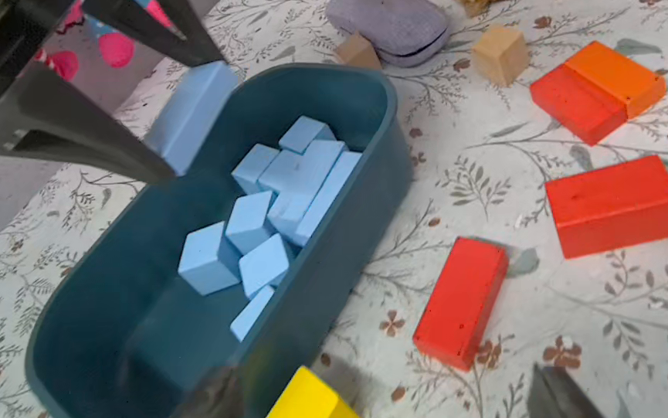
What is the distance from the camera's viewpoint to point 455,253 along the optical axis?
11.67 inches

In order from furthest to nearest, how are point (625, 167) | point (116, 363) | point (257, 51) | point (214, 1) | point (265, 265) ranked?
point (214, 1), point (257, 51), point (116, 363), point (265, 265), point (625, 167)

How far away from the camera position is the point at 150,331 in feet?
1.28

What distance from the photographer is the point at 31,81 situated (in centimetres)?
21.2

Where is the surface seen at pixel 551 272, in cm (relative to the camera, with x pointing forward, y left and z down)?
(27.9, -11.9, 3.0)

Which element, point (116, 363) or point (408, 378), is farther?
point (116, 363)

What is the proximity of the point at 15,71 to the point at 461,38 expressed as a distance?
13.24 inches

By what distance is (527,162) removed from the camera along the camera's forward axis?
1.071 ft

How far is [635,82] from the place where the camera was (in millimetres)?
303

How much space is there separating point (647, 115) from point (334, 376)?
238mm

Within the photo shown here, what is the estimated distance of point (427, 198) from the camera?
35.0 centimetres

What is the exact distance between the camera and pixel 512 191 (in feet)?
1.05

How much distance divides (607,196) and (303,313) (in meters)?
0.17

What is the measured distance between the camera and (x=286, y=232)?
1.124 ft

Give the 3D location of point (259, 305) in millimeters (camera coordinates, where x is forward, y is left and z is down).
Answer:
(318, 41, 48)

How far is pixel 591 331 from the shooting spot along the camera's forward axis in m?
0.25

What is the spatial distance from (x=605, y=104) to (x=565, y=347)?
0.14m

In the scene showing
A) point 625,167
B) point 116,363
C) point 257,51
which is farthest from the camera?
point 257,51

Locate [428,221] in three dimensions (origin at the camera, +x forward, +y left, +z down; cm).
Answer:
(33.9, -6.3, 0.5)

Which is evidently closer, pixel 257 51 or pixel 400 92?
pixel 400 92

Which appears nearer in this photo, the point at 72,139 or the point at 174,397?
the point at 72,139

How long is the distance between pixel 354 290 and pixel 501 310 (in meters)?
0.09

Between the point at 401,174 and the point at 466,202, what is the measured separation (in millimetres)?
45
